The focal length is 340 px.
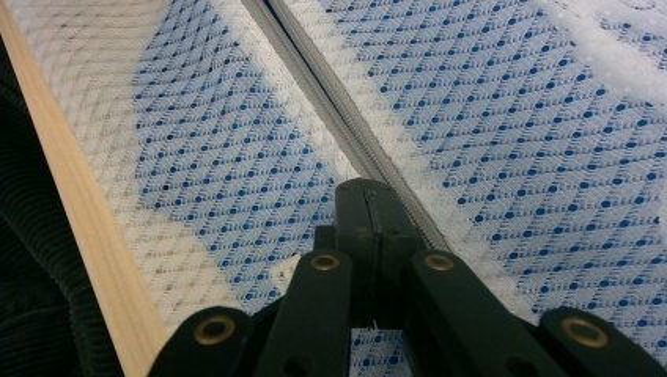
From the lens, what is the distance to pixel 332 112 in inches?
4.92

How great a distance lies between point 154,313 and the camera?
0.12 metres

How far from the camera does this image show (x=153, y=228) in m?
0.12

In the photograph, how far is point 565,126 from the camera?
112mm

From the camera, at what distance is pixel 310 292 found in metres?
0.06

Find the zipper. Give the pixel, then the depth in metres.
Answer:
[331,101], 0.126 metres

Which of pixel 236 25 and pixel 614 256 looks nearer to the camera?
pixel 614 256

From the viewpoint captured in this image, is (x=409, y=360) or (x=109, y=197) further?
(x=109, y=197)

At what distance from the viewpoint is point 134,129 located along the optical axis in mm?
136

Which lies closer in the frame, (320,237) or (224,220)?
(320,237)

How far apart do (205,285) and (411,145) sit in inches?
3.39

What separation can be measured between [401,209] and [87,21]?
0.16 meters

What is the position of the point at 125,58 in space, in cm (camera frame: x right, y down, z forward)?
(-8.8, -5.5, 14.4)

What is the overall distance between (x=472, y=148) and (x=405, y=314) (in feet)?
0.21

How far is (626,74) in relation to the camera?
4.39 inches

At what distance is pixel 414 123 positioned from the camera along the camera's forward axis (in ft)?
0.39

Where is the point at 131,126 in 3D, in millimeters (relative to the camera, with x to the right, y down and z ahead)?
(-81, -25, 136)

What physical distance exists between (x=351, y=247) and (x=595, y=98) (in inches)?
3.91
